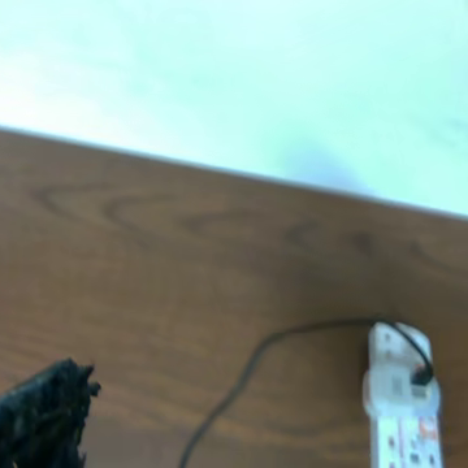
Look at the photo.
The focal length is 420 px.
Relative to where the gripper currently aims, the power strip located at (402, 404) lies 0.11 metres right and 0.24 metres down.
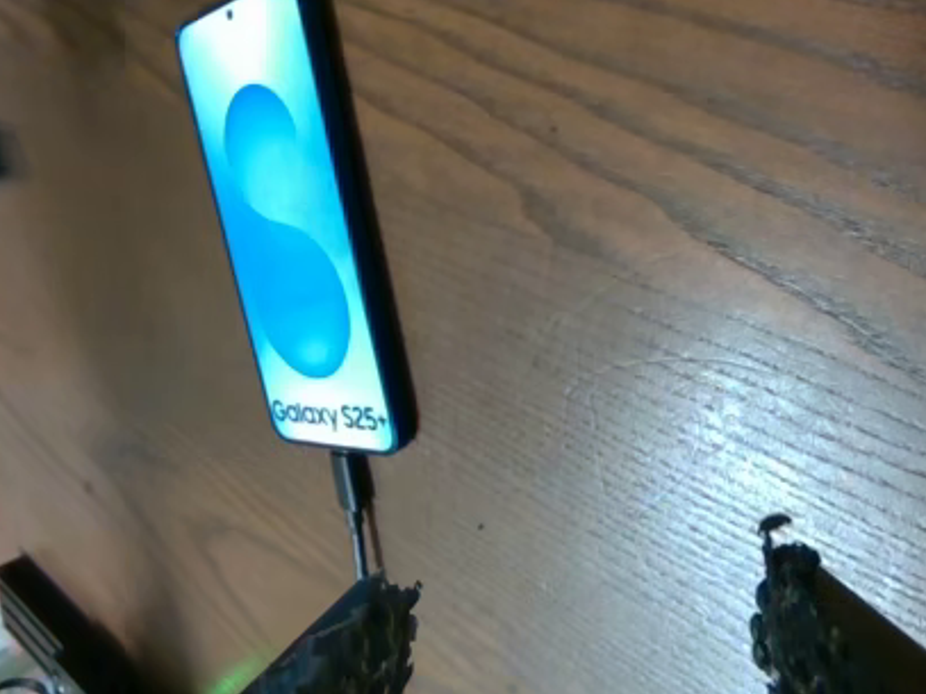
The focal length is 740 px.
Relative to where the gripper currently aims, the phone located at (260, 60) lies 0.10 metres left and 0.06 metres up.
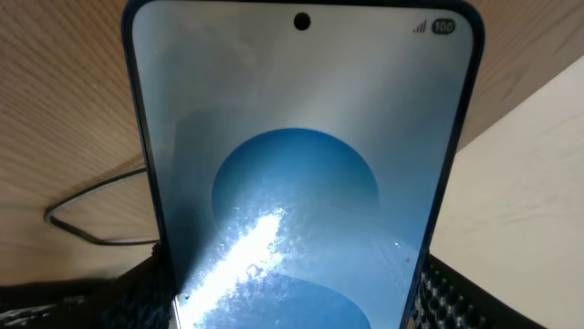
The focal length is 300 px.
Relative to where the gripper currently aims, the phone located at (303, 96) lies 0.00 metres right and 0.06 metres up.
